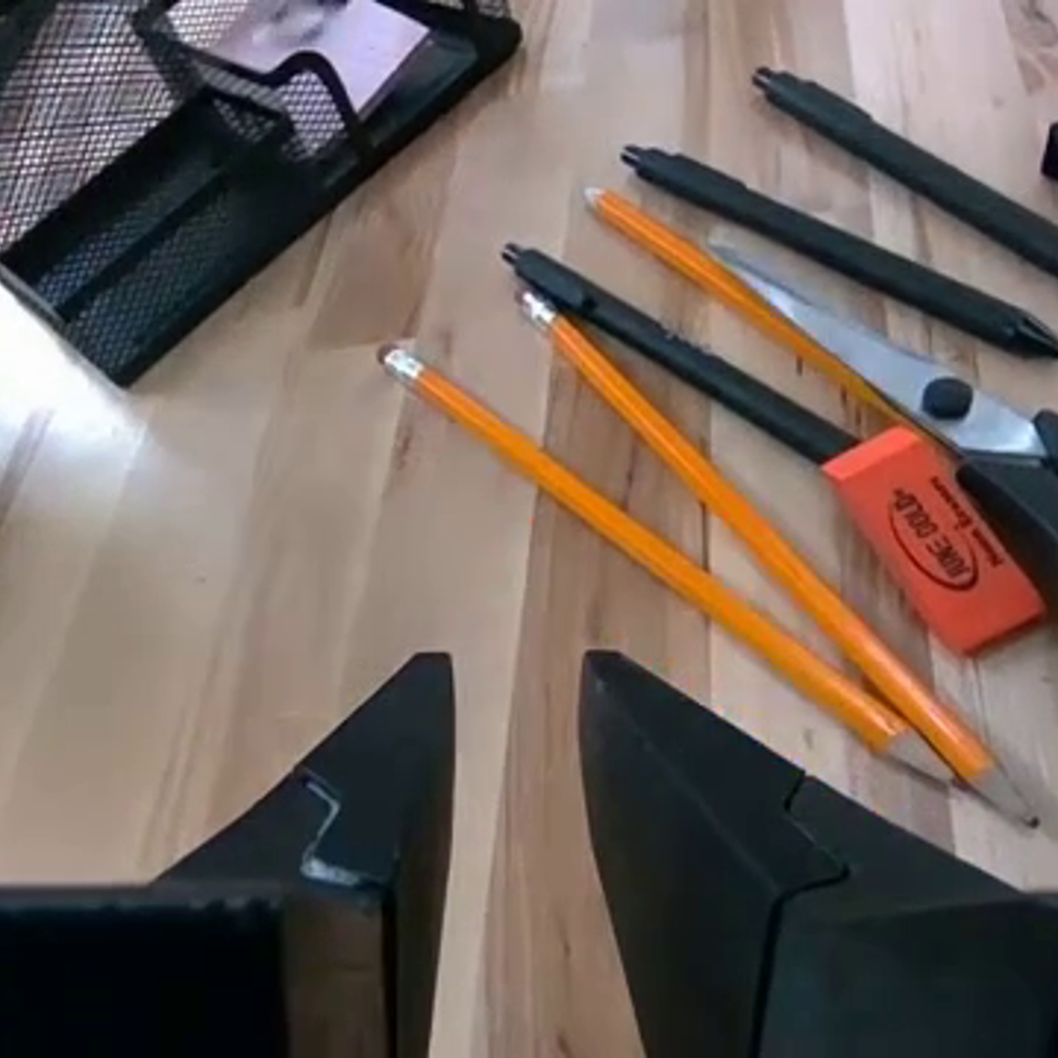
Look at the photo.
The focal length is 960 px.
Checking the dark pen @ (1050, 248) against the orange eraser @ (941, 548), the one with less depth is the orange eraser.
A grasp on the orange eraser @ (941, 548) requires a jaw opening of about 2.1 centimetres.
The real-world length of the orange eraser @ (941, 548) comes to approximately 4.9 centimetres.
